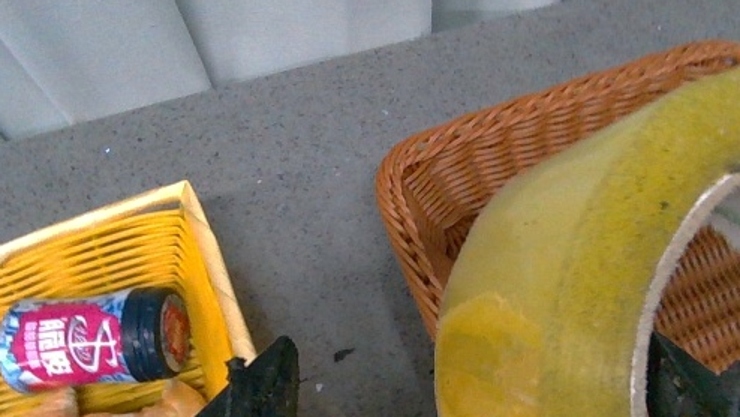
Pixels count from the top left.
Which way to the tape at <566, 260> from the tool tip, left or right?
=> right
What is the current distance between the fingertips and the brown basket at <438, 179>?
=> 0.238 m
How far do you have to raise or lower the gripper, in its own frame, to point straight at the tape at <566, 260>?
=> up: 0.025 m
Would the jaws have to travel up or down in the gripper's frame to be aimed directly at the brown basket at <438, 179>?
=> down
